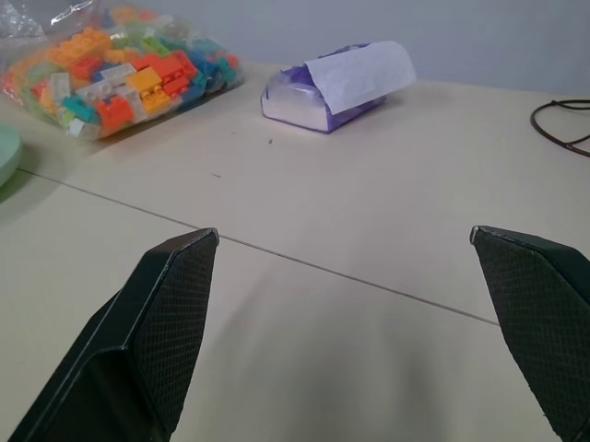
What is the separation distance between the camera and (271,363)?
0.537 feet

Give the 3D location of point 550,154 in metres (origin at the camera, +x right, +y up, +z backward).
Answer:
(0.243, 0.062, -0.336)

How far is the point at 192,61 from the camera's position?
432 millimetres

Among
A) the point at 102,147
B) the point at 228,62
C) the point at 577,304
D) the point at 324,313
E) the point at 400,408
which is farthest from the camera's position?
the point at 228,62

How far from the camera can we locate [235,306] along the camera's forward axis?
0.635 ft

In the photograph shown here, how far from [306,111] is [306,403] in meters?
0.291

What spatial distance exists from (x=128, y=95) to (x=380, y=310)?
33.2 centimetres

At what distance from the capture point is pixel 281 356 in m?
0.167

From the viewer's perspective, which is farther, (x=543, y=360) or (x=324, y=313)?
(x=324, y=313)

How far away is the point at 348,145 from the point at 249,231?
0.160m

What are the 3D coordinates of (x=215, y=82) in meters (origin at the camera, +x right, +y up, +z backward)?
(-0.096, 0.177, -0.464)

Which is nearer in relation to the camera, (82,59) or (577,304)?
(577,304)

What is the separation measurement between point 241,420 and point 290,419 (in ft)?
0.063

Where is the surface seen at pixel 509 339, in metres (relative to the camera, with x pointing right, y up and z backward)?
(0.052, -0.028, -0.085)

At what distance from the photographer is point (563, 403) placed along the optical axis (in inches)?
2.64

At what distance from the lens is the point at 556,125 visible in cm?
38.7

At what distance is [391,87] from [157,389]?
15.82 inches

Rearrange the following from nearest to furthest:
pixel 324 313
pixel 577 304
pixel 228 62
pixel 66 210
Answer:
pixel 577 304, pixel 324 313, pixel 66 210, pixel 228 62

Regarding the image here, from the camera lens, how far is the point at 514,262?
8.3 centimetres

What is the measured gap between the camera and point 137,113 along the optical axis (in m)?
0.383

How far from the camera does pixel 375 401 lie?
149mm

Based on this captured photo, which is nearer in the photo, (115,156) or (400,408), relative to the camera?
(400,408)

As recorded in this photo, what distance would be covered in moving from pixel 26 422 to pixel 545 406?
9.1 centimetres
